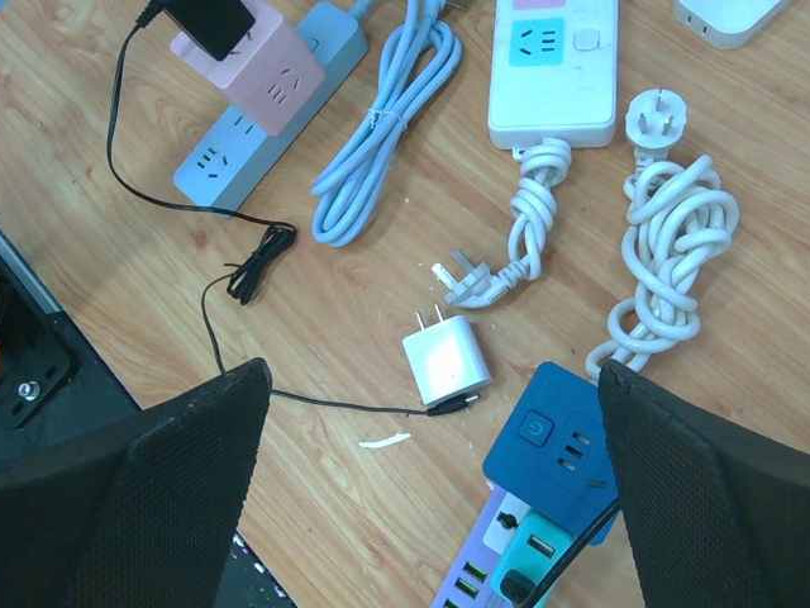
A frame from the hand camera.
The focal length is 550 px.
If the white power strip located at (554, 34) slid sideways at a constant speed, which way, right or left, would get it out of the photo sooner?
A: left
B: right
B
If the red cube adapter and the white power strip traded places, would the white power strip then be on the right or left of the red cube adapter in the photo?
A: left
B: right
A
